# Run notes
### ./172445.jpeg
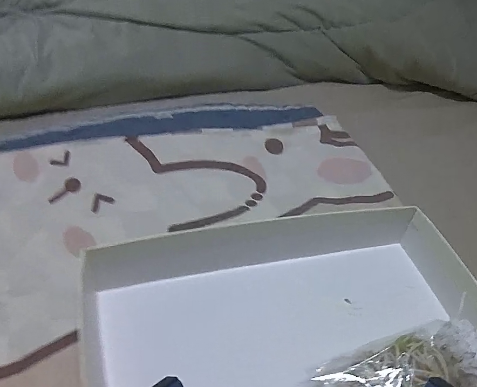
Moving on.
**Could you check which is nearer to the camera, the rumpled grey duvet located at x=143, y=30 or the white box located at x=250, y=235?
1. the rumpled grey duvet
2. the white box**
2

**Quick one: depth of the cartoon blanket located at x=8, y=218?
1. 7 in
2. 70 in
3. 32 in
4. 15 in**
4

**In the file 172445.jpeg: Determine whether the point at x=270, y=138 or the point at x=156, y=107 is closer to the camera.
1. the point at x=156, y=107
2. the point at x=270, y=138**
2

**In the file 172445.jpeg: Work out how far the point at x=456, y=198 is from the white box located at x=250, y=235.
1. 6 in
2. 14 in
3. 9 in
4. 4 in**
2

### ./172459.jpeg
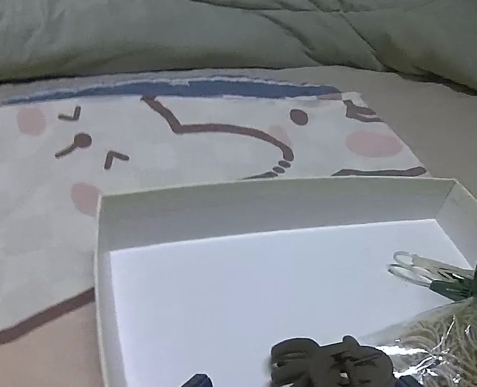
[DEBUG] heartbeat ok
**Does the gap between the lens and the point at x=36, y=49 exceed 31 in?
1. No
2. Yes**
1

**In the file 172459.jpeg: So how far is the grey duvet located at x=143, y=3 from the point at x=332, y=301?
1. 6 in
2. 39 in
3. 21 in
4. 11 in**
3

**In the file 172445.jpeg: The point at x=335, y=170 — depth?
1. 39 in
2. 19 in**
2

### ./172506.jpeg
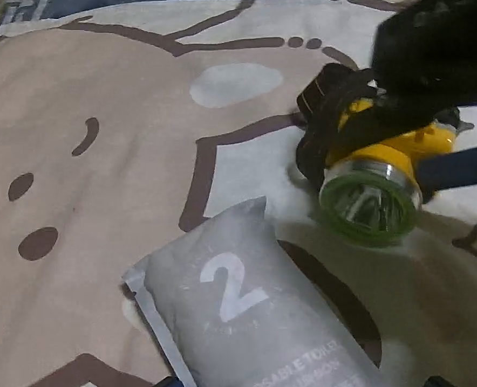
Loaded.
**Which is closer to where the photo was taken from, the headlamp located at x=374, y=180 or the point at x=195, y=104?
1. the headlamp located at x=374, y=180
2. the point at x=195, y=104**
1

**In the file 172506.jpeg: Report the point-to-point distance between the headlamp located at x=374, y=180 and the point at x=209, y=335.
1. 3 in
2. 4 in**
2

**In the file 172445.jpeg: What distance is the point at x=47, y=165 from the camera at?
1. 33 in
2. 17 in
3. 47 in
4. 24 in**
2

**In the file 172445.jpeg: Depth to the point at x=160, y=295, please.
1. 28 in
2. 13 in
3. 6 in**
2

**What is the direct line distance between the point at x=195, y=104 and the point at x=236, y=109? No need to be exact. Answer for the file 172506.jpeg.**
1 in

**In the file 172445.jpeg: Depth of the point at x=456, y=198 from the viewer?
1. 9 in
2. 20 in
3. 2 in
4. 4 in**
2

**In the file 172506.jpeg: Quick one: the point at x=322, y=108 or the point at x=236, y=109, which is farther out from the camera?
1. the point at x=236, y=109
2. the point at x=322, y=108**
1

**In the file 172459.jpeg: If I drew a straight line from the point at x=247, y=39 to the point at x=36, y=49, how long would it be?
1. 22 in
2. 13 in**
2

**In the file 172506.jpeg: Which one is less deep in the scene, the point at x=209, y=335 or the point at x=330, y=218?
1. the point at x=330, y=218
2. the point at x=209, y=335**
2

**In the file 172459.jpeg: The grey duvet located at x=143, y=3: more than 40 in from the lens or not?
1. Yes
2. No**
2

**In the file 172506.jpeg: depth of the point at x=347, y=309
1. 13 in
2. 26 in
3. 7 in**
3

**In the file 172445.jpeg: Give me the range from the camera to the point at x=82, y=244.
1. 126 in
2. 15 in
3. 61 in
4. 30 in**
2

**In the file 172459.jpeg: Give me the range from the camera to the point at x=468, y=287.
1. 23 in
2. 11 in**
2

